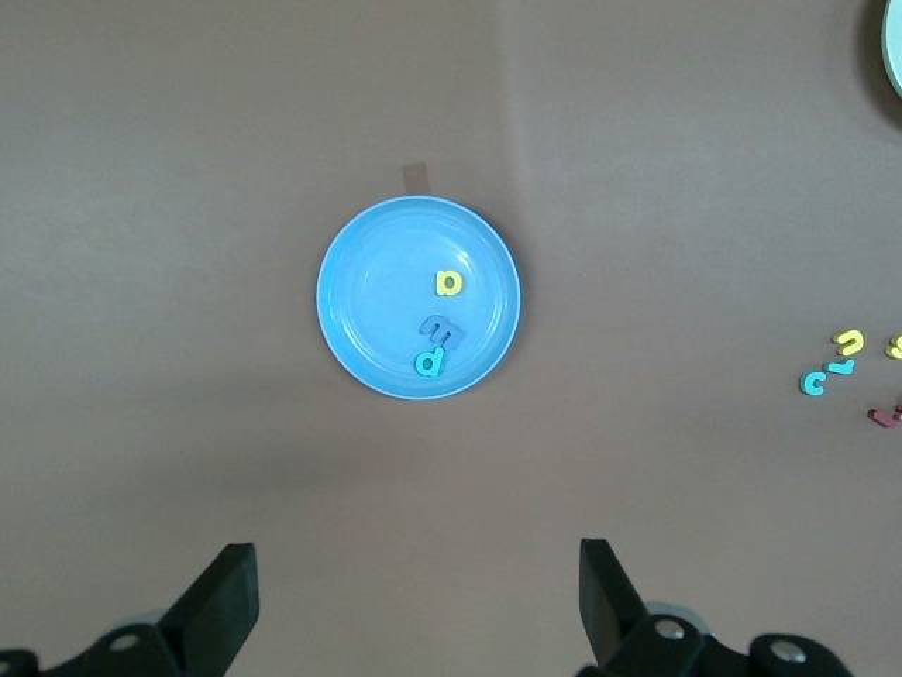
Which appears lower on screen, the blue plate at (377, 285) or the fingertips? The fingertips are lower in the picture.
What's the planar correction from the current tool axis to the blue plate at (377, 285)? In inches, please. The sideways and vertical offset from the gripper's axis to the blue plate at (377, 285) is 2.7 in left and 3.4 in up.
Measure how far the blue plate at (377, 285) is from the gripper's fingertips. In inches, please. The fingertips are 15.9 in from the blue plate at (377, 285).
